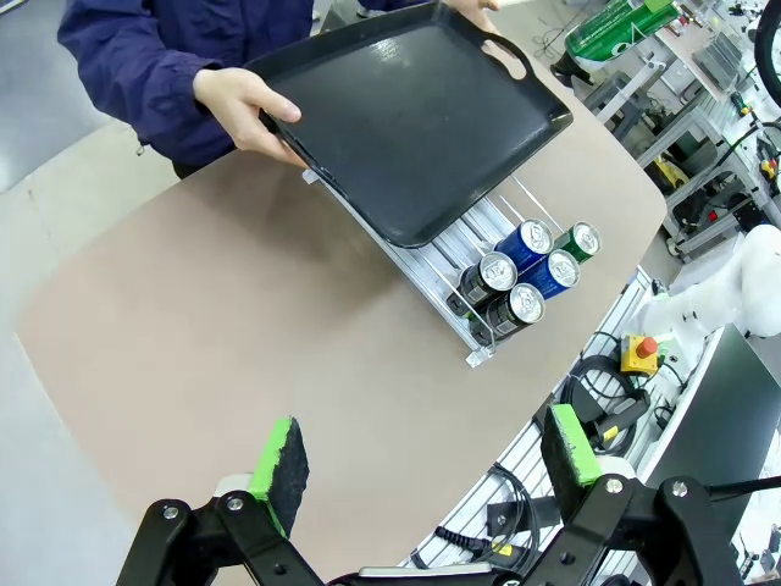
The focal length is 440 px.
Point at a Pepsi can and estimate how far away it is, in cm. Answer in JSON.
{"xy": [554, 275], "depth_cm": 53.7}
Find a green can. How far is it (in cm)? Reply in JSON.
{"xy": [581, 241], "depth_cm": 56.9}
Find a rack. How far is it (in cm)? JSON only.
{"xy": [435, 265], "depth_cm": 64.7}
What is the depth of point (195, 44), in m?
0.53
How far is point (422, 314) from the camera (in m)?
0.62
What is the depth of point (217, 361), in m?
0.52
